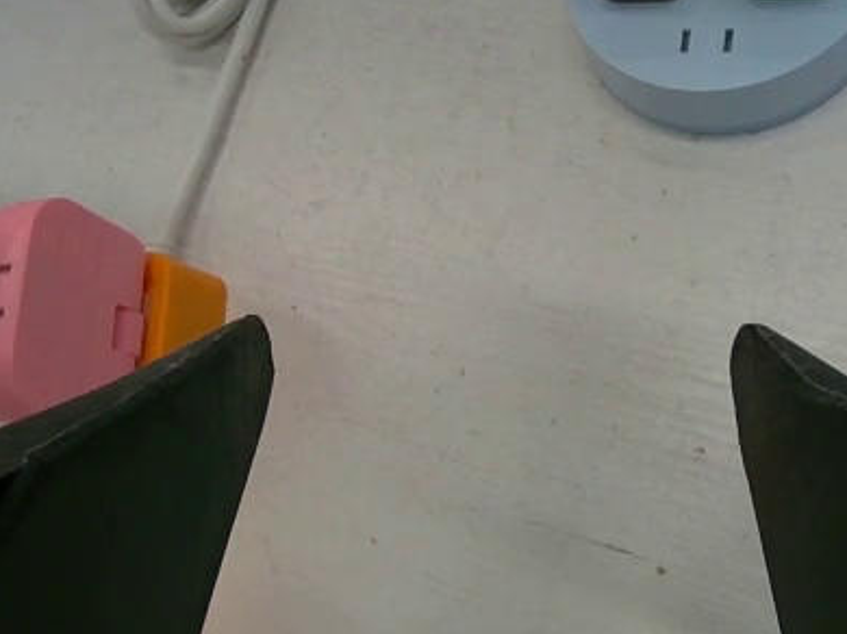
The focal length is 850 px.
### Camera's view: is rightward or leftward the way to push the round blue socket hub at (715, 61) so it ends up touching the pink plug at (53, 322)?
leftward

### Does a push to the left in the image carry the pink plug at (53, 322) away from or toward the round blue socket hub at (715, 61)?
away from

